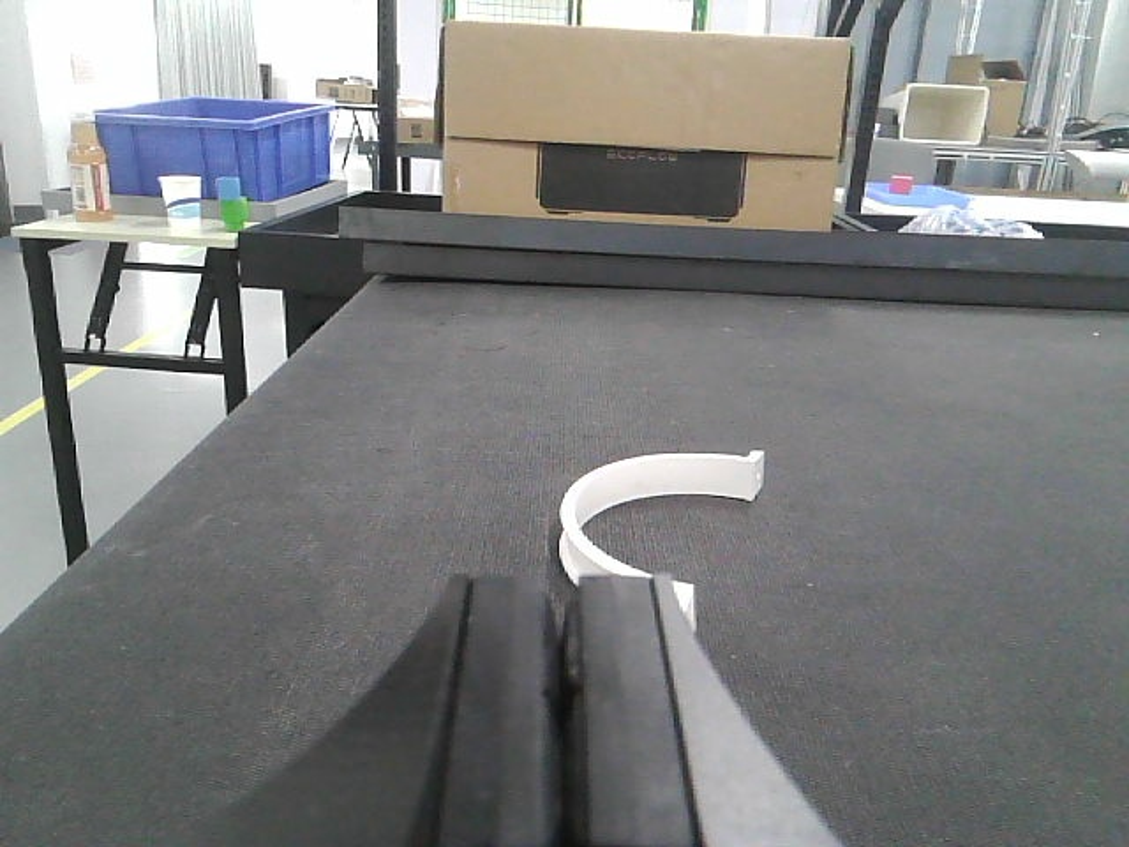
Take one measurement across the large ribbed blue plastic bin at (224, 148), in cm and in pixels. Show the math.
Physical size ~ 45.0 cm
Endpoints: (103, 143), (329, 153)
Apparent size = sqrt((329 - 103)**2 + (153 - 143)**2) = 226 px
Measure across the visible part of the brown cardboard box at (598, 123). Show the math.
Physical size ~ 46.7 cm
Endpoints: (444, 116), (840, 135)
Apparent size = sqrt((840 - 444)**2 + (135 - 116)**2) = 396 px
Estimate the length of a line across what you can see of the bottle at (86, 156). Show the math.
Physical size ~ 18.1 cm
Endpoints: (82, 117), (94, 220)
Apparent size = sqrt((94 - 82)**2 + (220 - 117)**2) = 104 px
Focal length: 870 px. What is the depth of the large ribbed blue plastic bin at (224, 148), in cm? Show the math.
Distance from the camera = focal length * physical size / apparent size = 870 * 45.0 / 226 = 173.2 cm
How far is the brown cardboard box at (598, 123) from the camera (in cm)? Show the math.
Distance from the camera = focal length * physical size / apparent size = 870 * 46.7 / 396 = 102.6 cm
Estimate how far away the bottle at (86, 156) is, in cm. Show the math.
Distance from the camera = focal length * physical size / apparent size = 870 * 18.1 / 104 = 151.4 cm
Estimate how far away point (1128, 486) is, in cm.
57.5
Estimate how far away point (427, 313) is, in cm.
92.6
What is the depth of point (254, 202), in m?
1.651
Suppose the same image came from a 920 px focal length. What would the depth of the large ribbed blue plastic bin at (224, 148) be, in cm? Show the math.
Distance from the camera = focal length * physical size / apparent size = 920 * 45.0 / 226 = 183.2 cm
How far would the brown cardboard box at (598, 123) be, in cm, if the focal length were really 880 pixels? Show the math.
Distance from the camera = focal length * physical size / apparent size = 880 * 46.7 / 396 = 103.8 cm
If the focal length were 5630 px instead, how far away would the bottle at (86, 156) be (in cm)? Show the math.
Distance from the camera = focal length * physical size / apparent size = 5630 * 18.1 / 104 = 979.8 cm
